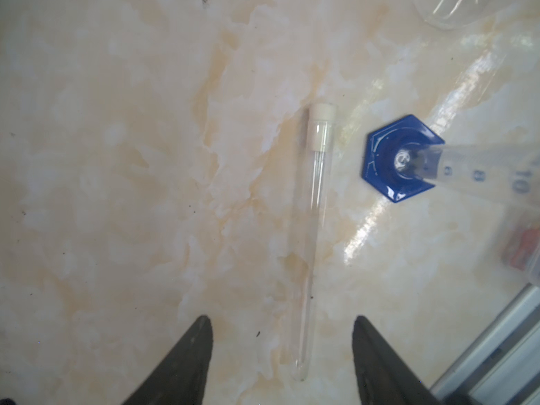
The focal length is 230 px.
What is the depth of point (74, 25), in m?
0.133
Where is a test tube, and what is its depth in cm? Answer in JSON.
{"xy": [315, 166], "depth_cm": 13.5}
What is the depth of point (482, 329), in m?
0.144
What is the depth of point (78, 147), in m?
0.145
